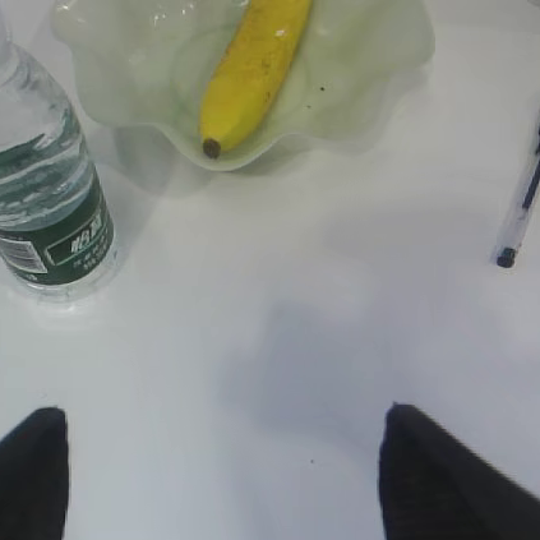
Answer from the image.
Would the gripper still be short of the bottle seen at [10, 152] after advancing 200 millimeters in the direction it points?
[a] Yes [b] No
[b]
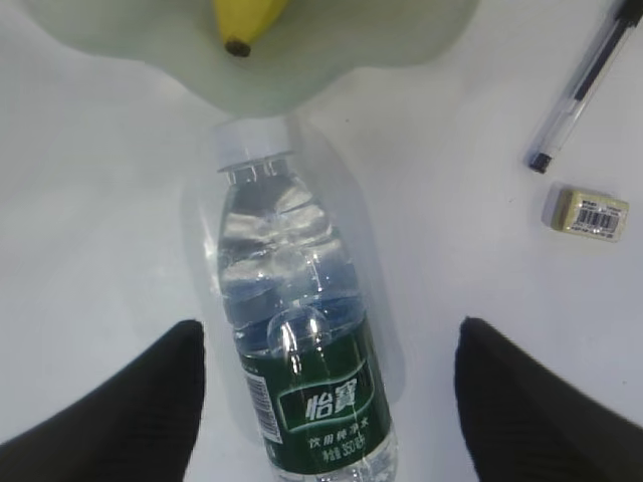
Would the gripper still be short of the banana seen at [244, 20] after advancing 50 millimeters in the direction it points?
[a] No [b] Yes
[b]
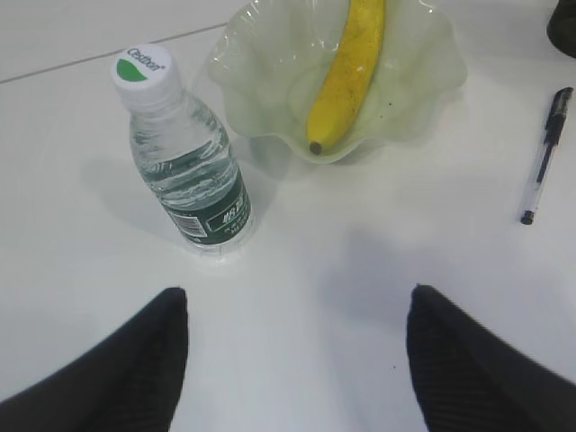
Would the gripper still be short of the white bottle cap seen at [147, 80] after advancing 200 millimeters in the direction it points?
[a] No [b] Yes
[a]
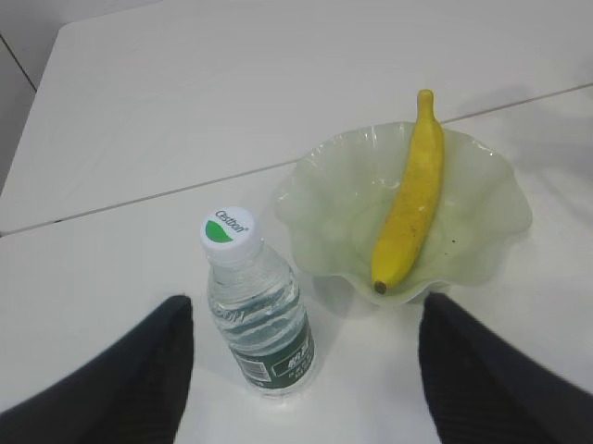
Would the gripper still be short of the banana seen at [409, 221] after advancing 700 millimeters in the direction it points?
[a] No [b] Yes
[a]
